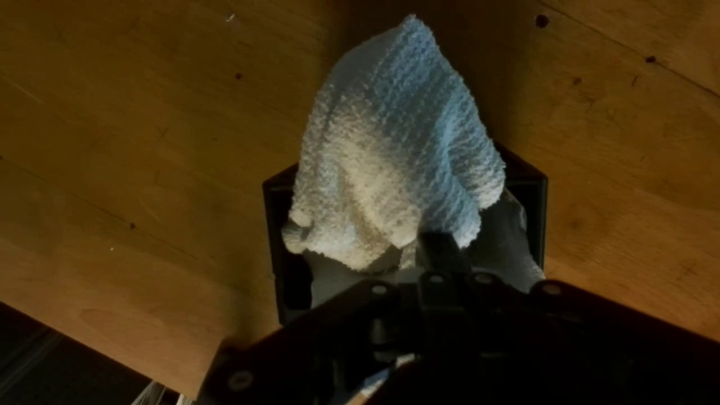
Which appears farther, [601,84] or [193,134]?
[193,134]

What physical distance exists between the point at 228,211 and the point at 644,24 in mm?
337

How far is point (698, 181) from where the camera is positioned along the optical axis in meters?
0.29

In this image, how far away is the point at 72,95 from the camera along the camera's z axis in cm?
34.8

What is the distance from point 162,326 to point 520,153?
360mm

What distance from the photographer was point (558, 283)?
12.2 centimetres

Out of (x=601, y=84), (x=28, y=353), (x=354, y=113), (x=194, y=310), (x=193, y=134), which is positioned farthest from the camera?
(x=28, y=353)

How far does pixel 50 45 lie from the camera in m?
0.34

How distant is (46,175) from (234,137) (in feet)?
0.61

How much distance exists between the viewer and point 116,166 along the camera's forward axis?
36.0 cm

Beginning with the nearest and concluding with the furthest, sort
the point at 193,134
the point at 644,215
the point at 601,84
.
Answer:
1. the point at 601,84
2. the point at 644,215
3. the point at 193,134

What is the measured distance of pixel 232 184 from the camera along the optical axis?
0.35 meters

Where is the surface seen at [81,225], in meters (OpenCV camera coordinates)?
(-0.260, 0.019, 0.382)

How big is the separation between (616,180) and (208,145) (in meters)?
0.32

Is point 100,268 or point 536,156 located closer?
point 536,156

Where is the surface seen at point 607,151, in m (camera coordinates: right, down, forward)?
(0.177, -0.039, 0.298)

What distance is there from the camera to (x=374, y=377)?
4.67 inches

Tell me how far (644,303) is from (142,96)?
0.44 meters

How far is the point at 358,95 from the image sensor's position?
0.16m

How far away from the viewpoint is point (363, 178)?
0.564ft

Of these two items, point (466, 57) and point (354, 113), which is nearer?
point (354, 113)

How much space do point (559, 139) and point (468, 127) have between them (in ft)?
0.54

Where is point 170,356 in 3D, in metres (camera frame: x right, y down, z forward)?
(-0.189, 0.150, 0.409)
